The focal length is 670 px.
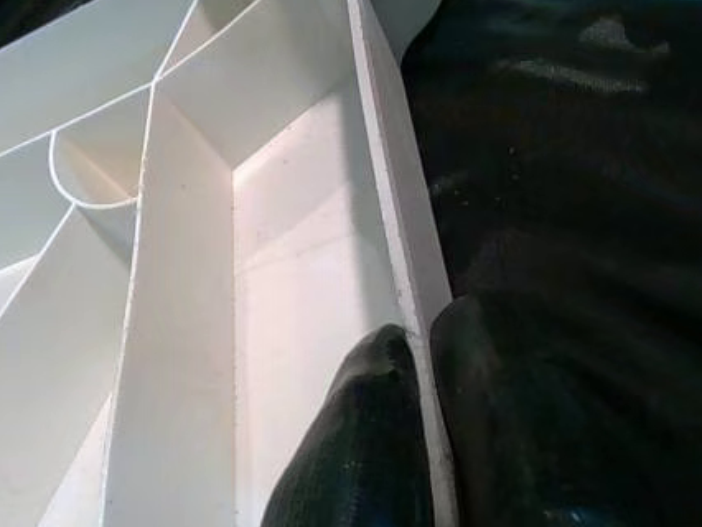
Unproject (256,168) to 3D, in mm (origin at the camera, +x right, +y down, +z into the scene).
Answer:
(-26, -26, 187)

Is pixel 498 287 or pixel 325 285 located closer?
pixel 498 287

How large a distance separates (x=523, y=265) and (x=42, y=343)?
118mm

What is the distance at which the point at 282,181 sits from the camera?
0.575 ft

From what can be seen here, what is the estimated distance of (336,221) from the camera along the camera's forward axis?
152mm

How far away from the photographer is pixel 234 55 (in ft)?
0.579

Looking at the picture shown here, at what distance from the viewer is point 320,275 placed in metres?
0.147

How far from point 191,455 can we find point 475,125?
0.263ft

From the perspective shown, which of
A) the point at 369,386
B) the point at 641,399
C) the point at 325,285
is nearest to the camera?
the point at 369,386

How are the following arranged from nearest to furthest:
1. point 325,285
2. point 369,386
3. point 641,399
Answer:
point 369,386, point 641,399, point 325,285

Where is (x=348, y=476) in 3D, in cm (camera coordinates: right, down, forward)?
(0.0, 2.0, 6.3)

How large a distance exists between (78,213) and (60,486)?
7.0 cm

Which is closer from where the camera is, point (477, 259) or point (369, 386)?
point (369, 386)

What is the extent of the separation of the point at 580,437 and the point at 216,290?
0.106 m

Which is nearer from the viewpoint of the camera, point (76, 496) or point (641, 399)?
point (641, 399)

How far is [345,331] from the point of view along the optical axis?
134 mm

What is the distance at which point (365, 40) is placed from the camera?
141 millimetres

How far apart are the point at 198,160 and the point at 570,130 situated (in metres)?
0.101

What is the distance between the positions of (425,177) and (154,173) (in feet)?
0.223

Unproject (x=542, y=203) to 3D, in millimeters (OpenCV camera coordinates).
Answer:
(31, -10, 109)

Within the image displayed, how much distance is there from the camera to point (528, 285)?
3.77 inches

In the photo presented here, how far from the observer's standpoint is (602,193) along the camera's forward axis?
0.107m

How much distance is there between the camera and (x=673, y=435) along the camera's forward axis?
0.097m
